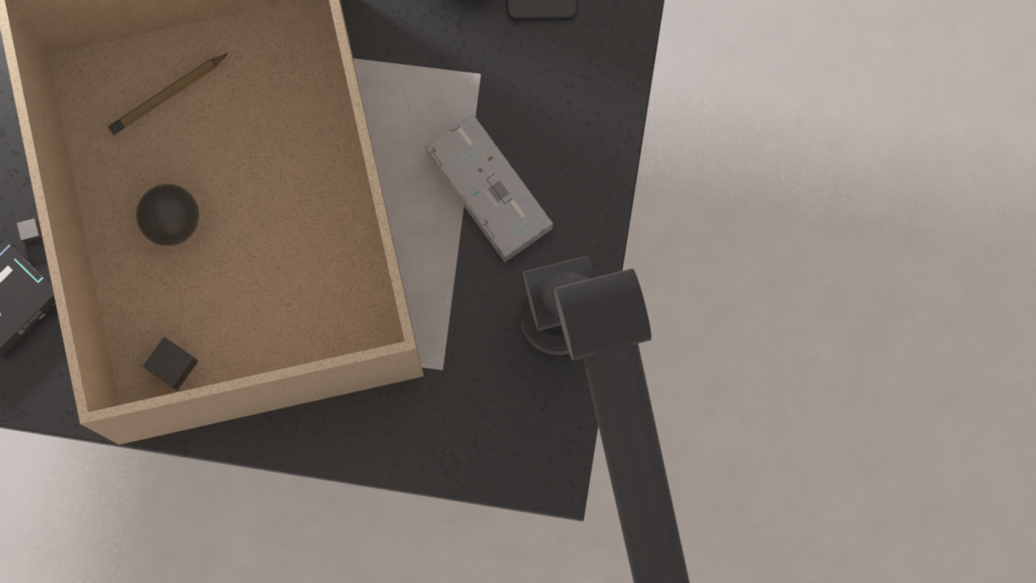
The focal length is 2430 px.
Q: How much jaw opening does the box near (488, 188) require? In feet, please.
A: About 0.2 ft
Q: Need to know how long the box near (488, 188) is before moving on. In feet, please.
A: About 0.4 ft
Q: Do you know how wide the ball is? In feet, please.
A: About 0.2 ft
